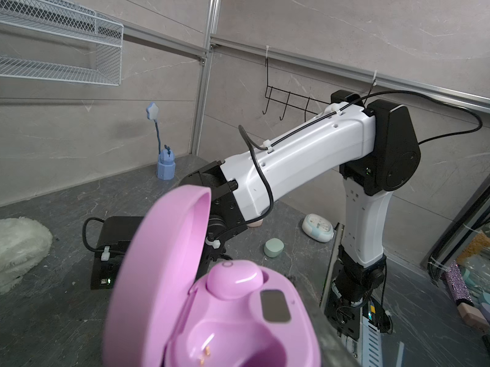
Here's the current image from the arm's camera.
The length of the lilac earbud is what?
2.1 cm
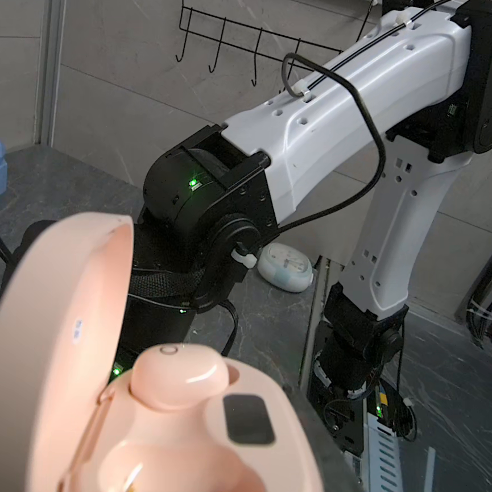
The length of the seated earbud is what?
2.1 cm
